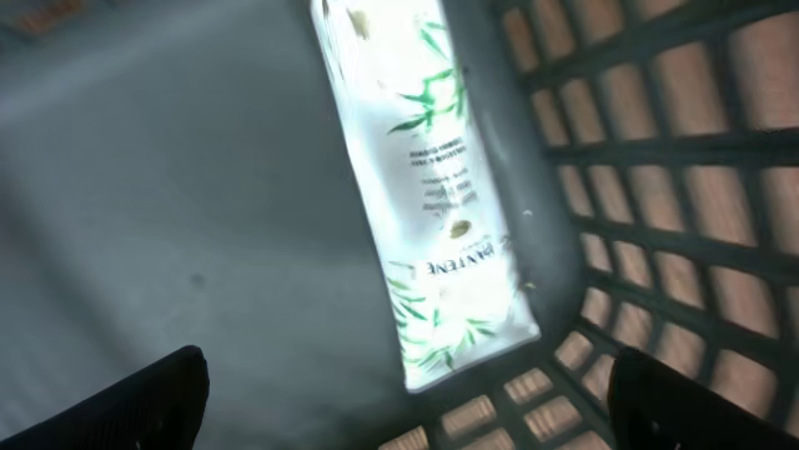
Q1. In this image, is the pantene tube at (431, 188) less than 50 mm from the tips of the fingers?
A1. no

